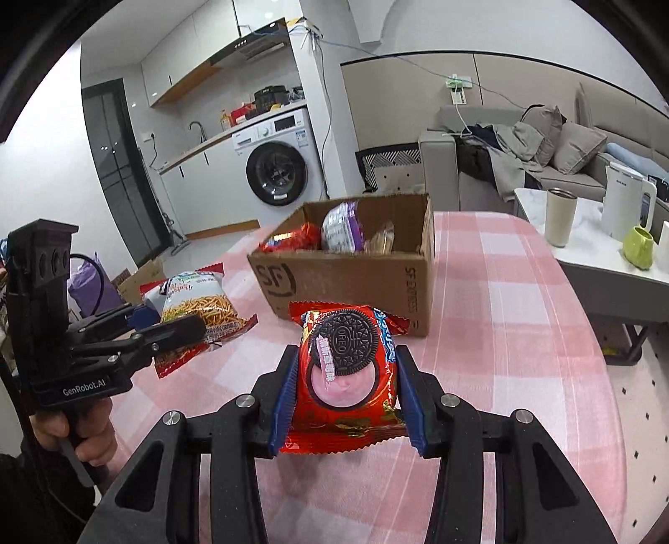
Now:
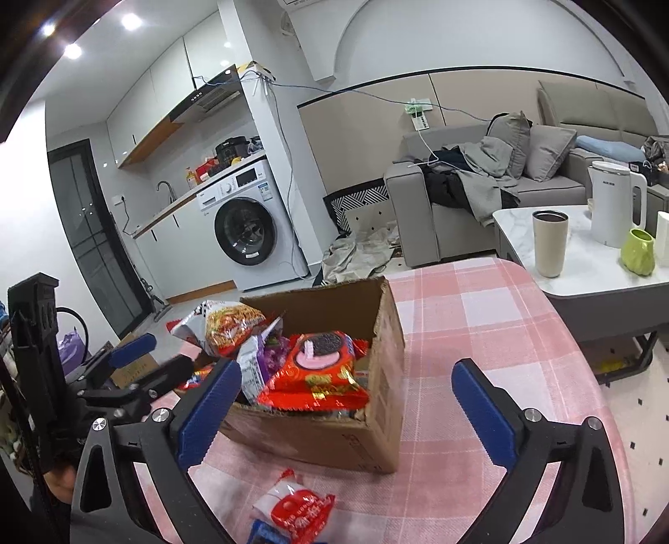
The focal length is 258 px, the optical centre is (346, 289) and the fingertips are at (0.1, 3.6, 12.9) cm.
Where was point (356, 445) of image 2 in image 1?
[412, 285]
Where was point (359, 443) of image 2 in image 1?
[414, 282]
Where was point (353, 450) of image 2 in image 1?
[406, 294]
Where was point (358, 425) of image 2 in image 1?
[418, 257]
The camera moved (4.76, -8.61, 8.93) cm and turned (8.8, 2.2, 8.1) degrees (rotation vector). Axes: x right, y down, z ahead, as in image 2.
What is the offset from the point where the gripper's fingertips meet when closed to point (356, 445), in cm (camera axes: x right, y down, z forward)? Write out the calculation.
Same point in image 1: (412, 285)
Lens distortion: too large to triangulate
Depth ≈ 15.9 cm
Right of the camera ≈ 0.7 cm
Down from the camera ≈ 11.0 cm
Offset = (right, down, depth) - fingertips = (0.7, 11.0, 15.9) - (0.1, 3.6, 12.9) = (0.6, 7.4, 3.0) cm
Would the fingertips close on that exact spot? no
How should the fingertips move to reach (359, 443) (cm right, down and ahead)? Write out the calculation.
Same point in image 1: (414, 282)
Lens distortion: too large to triangulate
Depth ≈ 15.6 cm
Right of the camera ≈ 0.9 cm
Down from the camera ≈ 10.7 cm
Offset = (right, down, depth) - fingertips = (0.9, 10.7, 15.6) - (0.1, 3.6, 12.9) = (0.8, 7.1, 2.7) cm
Would the fingertips close on that exact spot? no
